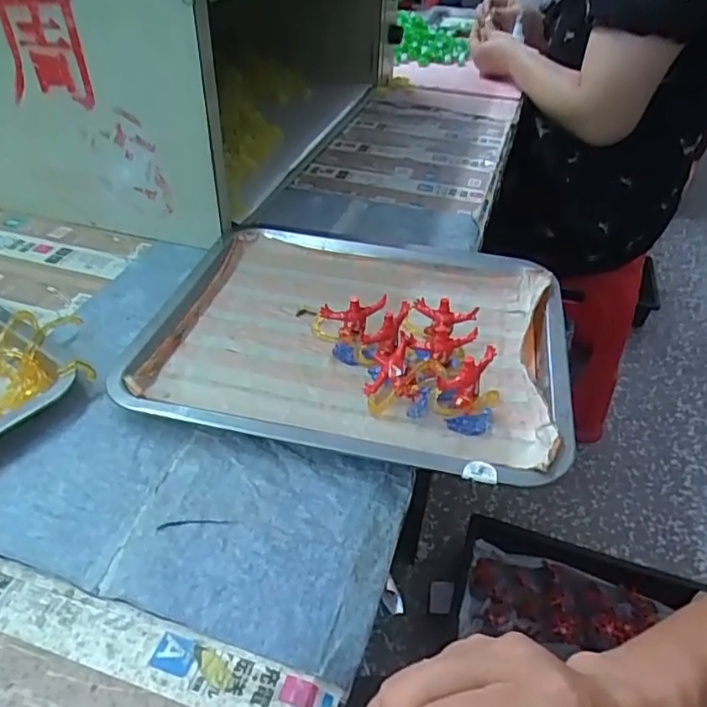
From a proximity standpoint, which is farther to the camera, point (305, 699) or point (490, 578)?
point (490, 578)

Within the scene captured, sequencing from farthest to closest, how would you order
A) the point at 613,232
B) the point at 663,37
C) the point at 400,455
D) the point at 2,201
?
the point at 613,232 → the point at 663,37 → the point at 2,201 → the point at 400,455

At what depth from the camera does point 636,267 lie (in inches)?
48.68

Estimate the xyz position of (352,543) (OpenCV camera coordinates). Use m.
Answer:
(-0.001, 0.108, 0.328)

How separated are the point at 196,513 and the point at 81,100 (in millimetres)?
391

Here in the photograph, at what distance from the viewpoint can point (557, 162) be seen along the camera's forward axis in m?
0.968

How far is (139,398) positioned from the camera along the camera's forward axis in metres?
0.380

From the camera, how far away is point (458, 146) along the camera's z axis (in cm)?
80.1

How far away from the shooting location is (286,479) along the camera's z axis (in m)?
0.360

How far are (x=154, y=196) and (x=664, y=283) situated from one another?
5.636 feet

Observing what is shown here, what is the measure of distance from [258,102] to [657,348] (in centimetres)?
127.1

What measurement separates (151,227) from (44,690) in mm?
420

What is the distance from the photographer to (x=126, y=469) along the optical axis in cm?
36.0

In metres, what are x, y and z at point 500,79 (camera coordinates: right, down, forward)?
(0.263, -0.490, 1.033)

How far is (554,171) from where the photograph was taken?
97.6 centimetres

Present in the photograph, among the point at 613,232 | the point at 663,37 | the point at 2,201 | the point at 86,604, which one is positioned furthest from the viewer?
the point at 613,232

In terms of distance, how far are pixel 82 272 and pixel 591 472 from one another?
1.121 m

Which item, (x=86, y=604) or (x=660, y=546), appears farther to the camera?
(x=660, y=546)

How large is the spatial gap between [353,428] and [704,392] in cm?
140.7

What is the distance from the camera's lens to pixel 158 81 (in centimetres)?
49.8

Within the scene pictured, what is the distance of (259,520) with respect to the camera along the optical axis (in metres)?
0.337

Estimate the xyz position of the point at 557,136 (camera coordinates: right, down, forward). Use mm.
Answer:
(338, -360, 959)

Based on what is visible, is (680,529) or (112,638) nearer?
(112,638)
